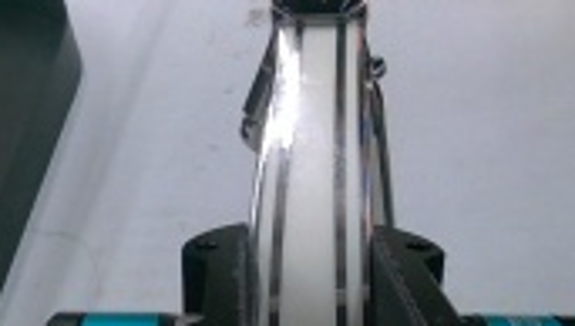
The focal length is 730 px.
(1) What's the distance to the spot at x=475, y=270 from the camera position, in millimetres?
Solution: 296 mm
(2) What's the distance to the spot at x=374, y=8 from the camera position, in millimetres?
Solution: 427 mm
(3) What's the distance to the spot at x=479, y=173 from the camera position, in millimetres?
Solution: 334 mm
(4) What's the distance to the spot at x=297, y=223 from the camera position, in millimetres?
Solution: 96 mm
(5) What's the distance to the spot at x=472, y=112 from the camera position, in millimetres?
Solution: 363 mm
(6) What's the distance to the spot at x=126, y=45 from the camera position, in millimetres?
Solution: 414 mm
